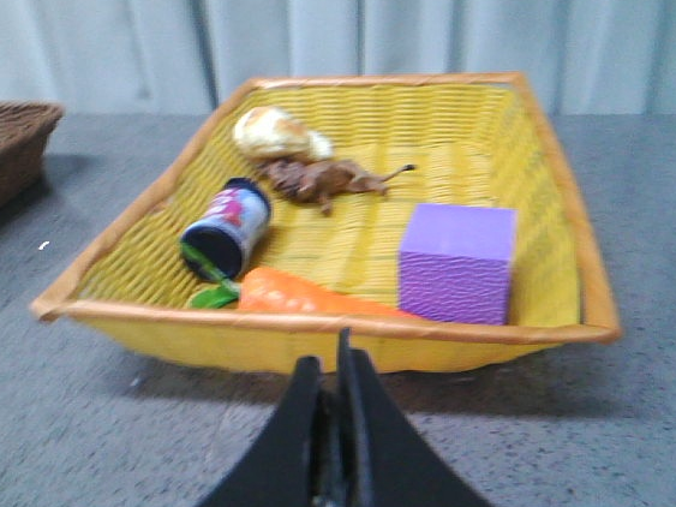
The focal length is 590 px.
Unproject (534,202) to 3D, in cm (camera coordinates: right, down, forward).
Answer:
(13.6, -3.5, 41.4)

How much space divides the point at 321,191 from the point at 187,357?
0.223 m

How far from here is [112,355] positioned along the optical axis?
14.67 inches

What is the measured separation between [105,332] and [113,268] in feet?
0.183

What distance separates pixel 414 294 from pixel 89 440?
0.631 feet

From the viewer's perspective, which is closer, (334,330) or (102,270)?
(334,330)

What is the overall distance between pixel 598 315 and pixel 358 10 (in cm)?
51.4

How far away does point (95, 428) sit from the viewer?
321 mm

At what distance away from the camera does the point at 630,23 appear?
25.78 inches

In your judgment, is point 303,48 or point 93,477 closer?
point 93,477

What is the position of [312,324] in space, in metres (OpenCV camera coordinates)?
(-0.012, 0.034, 0.286)

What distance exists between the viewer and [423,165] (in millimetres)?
573

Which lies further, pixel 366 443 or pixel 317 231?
pixel 317 231

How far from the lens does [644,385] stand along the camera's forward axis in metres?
0.334

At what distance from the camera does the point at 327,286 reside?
1.358 ft

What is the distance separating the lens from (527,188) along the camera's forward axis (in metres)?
0.439

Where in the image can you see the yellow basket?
[339,323]

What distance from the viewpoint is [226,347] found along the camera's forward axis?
0.314 metres
